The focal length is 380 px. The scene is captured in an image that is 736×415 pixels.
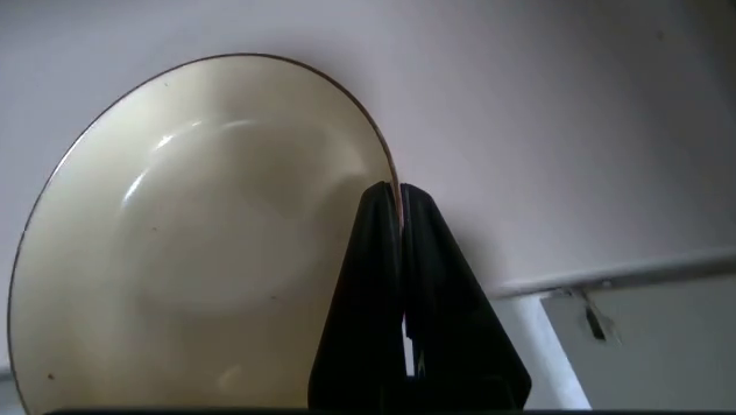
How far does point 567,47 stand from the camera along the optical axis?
0.18 meters

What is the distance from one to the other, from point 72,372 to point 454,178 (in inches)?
6.63

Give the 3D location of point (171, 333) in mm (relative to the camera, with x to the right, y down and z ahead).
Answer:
(-82, 53, 158)

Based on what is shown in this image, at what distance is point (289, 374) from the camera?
0.478 feet

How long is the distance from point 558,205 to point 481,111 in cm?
5.5

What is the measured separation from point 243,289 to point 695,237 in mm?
179

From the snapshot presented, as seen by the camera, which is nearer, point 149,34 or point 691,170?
point 691,170

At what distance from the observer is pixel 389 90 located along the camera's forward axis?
0.19 meters

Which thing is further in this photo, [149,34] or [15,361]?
[149,34]

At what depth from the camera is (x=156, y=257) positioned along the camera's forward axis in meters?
0.17

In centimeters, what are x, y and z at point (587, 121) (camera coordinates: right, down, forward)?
(9.5, -3.7, 16.4)

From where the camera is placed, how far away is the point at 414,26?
0.20 m

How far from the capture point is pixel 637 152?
0.15 meters

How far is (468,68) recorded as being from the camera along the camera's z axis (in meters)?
0.18

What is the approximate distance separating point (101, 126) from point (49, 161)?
0.346 feet

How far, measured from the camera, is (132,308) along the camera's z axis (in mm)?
159

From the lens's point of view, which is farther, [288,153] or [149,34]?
[149,34]

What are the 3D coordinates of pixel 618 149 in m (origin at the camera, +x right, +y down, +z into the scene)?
(0.104, -0.024, 0.157)

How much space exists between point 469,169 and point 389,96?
0.06m

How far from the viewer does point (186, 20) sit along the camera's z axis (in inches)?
9.15

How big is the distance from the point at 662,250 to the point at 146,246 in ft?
0.69
